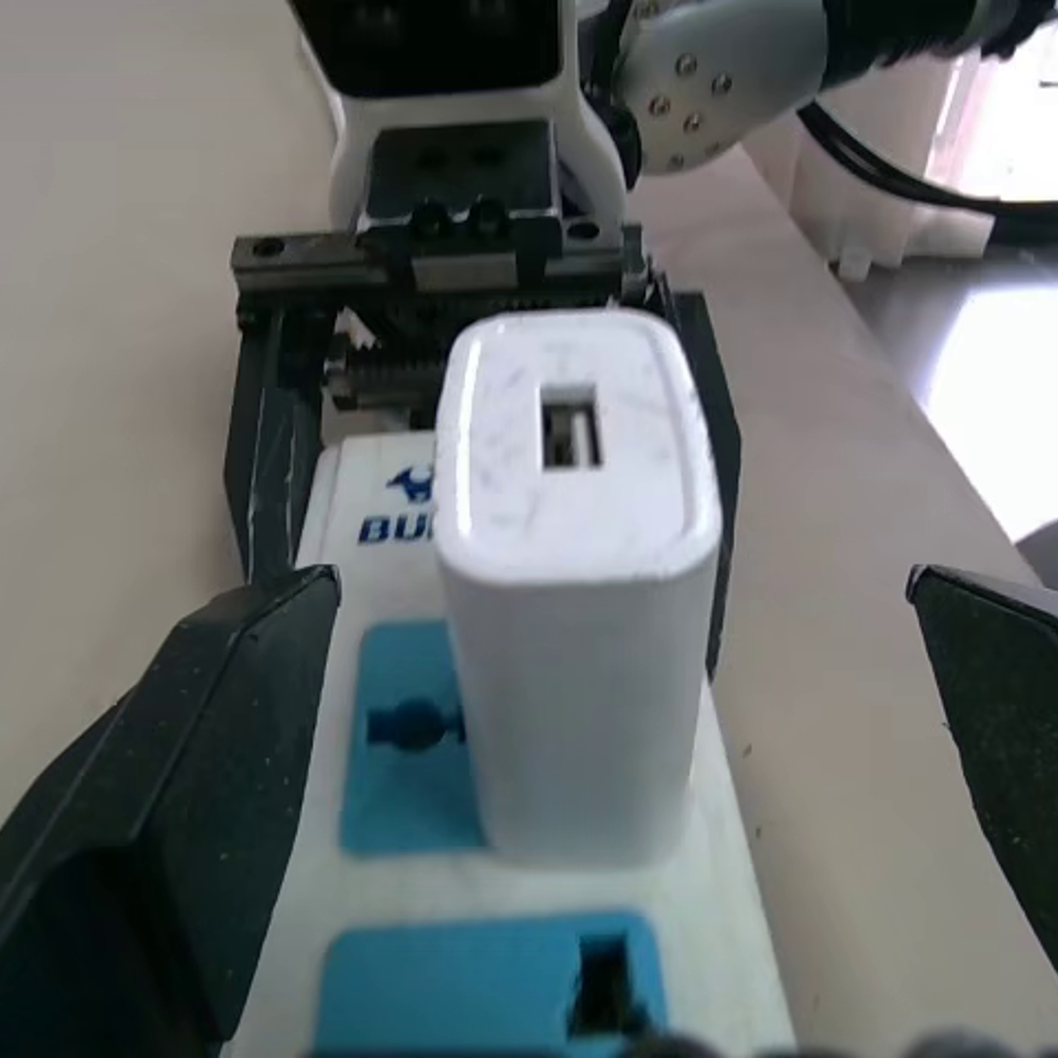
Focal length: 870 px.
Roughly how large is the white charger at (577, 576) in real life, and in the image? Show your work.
Actual size ≈ 6.8 cm
Endpoints: (577, 311), (577, 860)
Size in the image = 860 − 311 = 549 px
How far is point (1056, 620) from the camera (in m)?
0.08
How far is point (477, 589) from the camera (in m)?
0.08
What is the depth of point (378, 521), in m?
0.15
